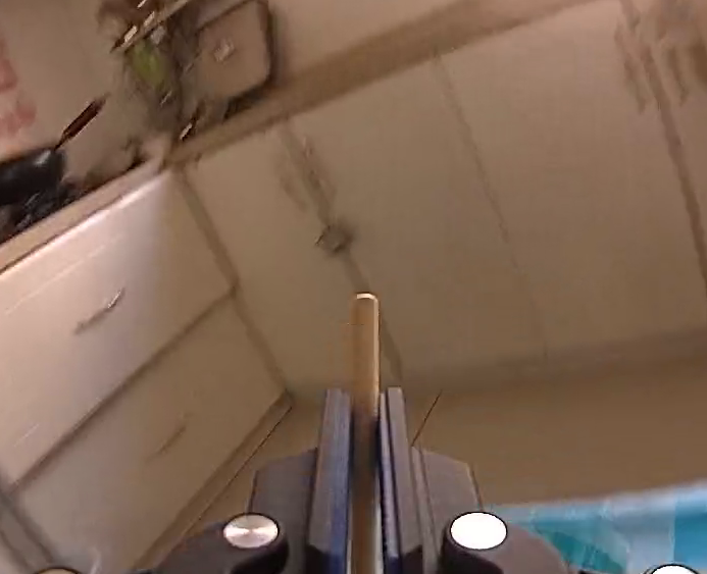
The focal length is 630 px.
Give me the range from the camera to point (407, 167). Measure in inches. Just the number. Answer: 48
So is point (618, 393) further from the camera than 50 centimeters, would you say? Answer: Yes.
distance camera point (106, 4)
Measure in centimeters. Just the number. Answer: 181
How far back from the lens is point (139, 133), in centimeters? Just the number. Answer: 197
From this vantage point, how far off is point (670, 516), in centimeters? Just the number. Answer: 39
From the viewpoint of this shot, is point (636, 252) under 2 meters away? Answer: Yes.
